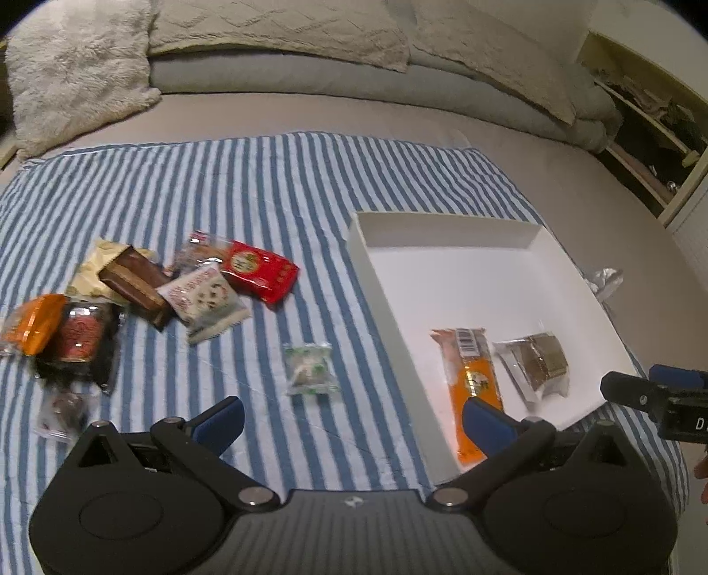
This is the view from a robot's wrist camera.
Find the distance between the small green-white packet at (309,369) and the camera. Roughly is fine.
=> 26cm
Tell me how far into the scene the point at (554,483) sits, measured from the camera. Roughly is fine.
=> 6cm
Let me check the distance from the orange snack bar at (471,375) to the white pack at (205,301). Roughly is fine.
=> 25cm
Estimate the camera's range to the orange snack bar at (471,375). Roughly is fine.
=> 28cm
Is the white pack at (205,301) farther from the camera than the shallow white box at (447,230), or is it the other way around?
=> the shallow white box
